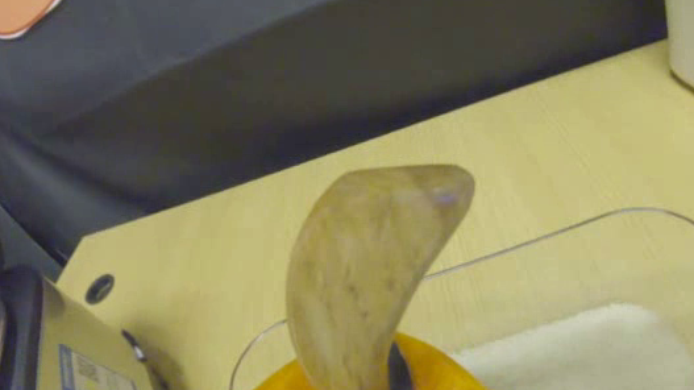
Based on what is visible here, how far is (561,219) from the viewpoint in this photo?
0.970 ft

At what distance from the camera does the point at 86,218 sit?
0.734 m

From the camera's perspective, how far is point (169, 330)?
384mm

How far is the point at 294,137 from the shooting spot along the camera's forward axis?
1.797 ft

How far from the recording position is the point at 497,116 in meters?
0.434

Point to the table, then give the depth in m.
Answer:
(580, 158), 0.332 m

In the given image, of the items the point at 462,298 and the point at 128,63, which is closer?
the point at 462,298

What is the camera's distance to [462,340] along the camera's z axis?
25.9 centimetres

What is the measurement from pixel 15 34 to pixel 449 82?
0.625 meters

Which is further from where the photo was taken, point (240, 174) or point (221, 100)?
point (240, 174)

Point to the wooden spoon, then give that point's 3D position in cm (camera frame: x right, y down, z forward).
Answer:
(362, 282), at (0.3, 2.1, 9.0)

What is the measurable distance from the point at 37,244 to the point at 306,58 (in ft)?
2.767

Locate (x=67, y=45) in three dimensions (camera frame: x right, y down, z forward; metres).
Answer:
(-0.379, -0.225, 0.462)

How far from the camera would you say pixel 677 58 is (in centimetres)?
31.6

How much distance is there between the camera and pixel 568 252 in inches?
10.66

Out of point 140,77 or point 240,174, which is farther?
point 240,174

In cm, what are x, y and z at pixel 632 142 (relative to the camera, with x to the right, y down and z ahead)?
(24.8, -5.0, 31.6)

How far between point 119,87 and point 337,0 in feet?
1.043

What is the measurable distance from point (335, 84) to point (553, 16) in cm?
25.8
